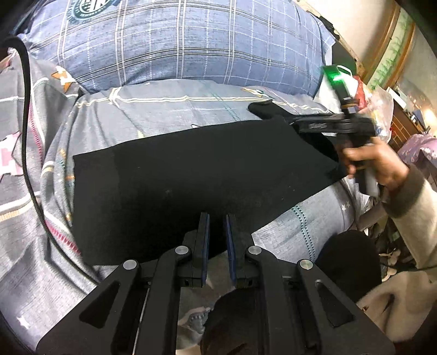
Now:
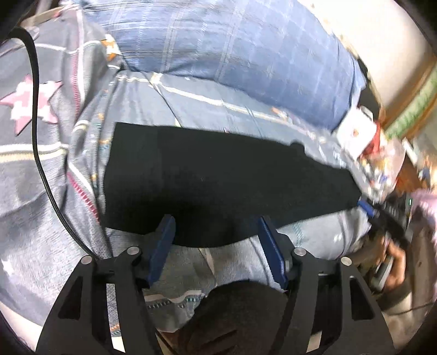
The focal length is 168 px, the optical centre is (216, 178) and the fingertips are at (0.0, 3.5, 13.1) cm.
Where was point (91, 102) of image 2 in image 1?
[53, 140]
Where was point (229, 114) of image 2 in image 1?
[197, 108]
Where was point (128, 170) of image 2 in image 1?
[94, 202]
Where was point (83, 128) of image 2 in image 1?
[49, 170]
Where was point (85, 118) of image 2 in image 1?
[49, 159]
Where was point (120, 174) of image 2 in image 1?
[88, 208]
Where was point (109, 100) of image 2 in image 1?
[69, 132]
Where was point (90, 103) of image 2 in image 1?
[52, 141]
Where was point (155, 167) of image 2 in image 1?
[116, 191]
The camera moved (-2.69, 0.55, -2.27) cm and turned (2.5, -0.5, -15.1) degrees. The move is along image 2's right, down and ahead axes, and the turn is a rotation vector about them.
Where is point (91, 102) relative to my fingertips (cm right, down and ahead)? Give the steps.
Same point in image 1: (53, 140)
Lens distortion: too large to triangulate
Estimated depth ≈ 18.1 cm
Right of the camera ≈ -18.9 cm
Down from the camera ≈ -11.5 cm
Offset = (right, down, depth) − fingertips = (-18.9, -11.5, 18.1) − (0.0, 3.5, 13.1) = (-18.9, -15.0, 5.0) cm
If I closed now, would that point be between the fingertips? no
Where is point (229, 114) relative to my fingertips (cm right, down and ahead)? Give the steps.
Same point in image 1: (197, 108)
Lens distortion: too large to triangulate
Estimated depth ≈ 30.9 cm
Right of the camera ≈ 2.6 cm
Down from the camera ≈ -12.5 cm
Offset = (right, down, depth) − fingertips = (2.6, -12.5, 30.9) − (0.0, 3.5, 13.1) = (2.6, -16.0, 17.8) cm
If I closed now, would that point be between the fingertips? no
